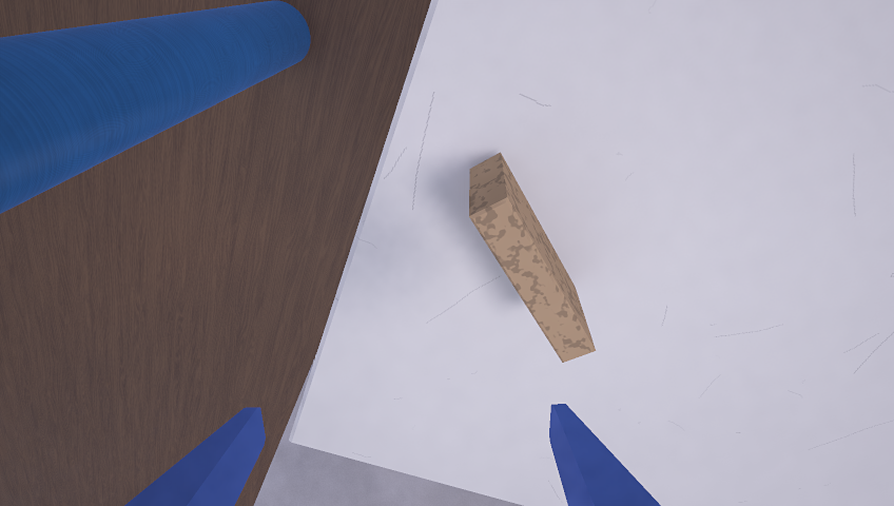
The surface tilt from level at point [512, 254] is 0°.
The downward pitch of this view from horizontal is 58°.
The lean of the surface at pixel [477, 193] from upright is 0°.
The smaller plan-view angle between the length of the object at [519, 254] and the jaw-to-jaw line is 60°.
